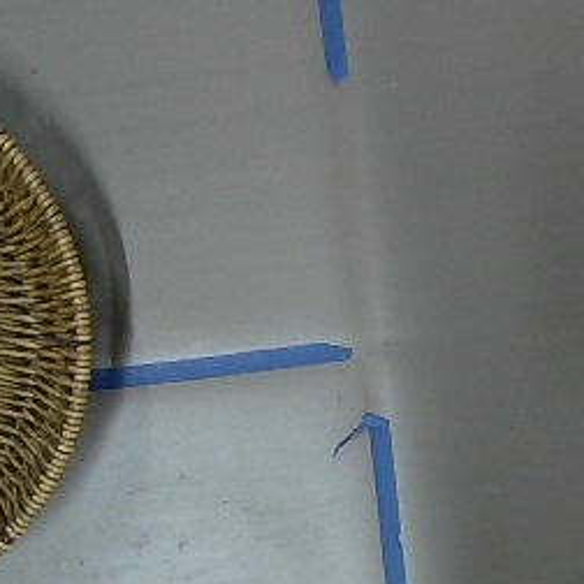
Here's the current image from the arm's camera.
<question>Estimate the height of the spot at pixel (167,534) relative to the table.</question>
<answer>0.0 cm</answer>
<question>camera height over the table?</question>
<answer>49.5 cm</answer>
